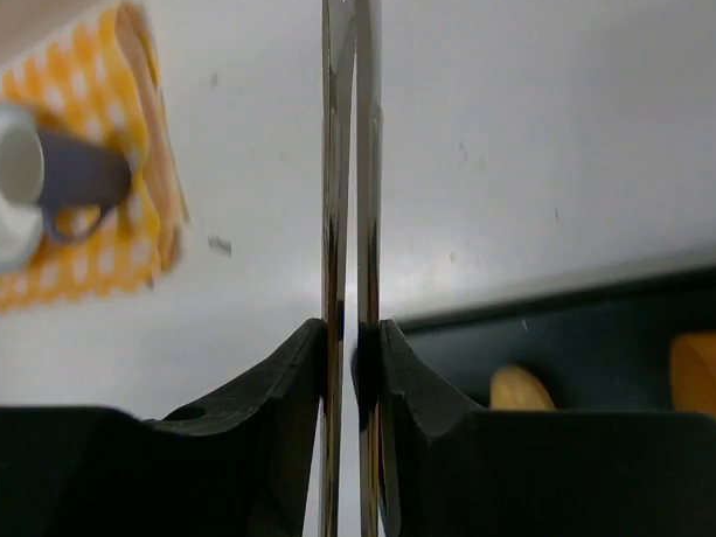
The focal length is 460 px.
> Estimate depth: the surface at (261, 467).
0.073 metres
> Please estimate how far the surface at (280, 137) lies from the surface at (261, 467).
0.401 metres
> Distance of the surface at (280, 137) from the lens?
0.438 metres
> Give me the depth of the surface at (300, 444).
0.110 metres
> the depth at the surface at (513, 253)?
0.356 metres
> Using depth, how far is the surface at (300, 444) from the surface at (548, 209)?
0.295 metres
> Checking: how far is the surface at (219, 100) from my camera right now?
0.465 metres
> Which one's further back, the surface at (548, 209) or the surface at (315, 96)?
The surface at (315, 96)
